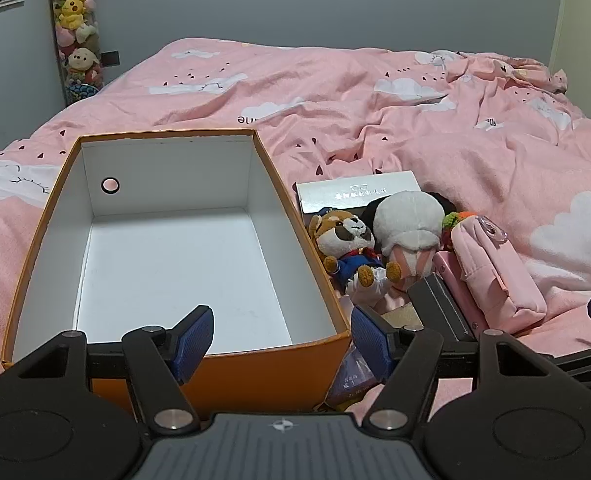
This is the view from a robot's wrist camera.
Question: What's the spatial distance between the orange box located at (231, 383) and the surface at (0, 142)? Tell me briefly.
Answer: Looks like 182.8 cm.

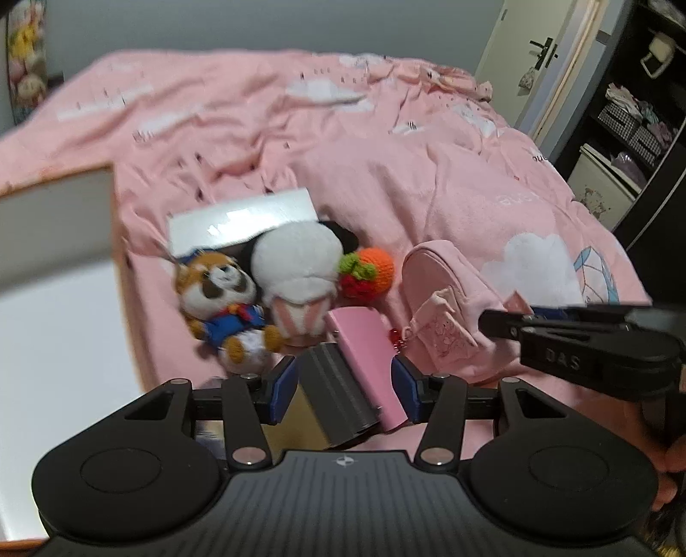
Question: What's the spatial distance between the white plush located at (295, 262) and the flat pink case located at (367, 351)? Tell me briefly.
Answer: Looks like 9.6 cm.

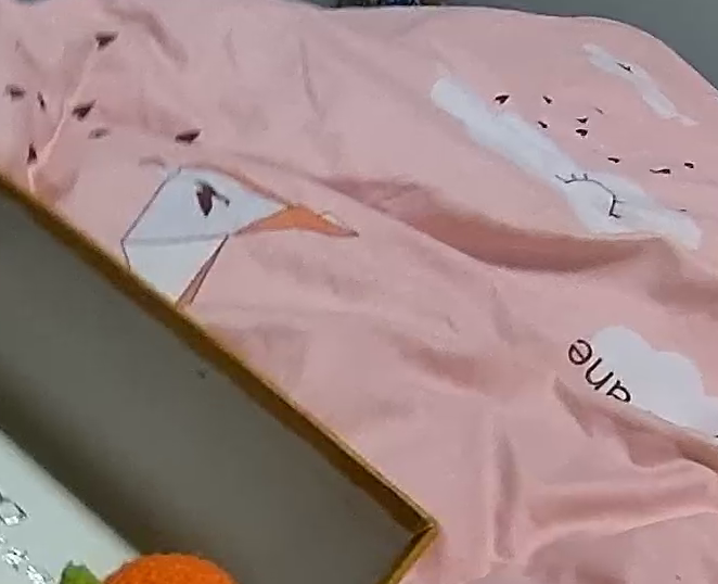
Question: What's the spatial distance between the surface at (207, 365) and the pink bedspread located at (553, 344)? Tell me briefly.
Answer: Looks like 29.2 cm.

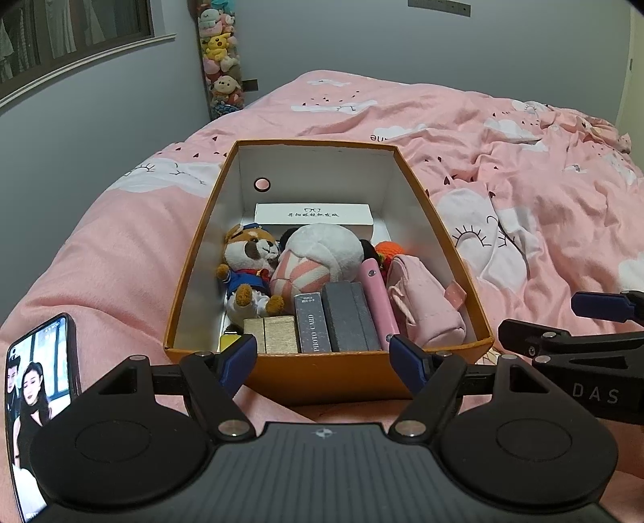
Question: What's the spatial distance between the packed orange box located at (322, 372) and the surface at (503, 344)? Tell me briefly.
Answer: Looks like 12.0 cm.

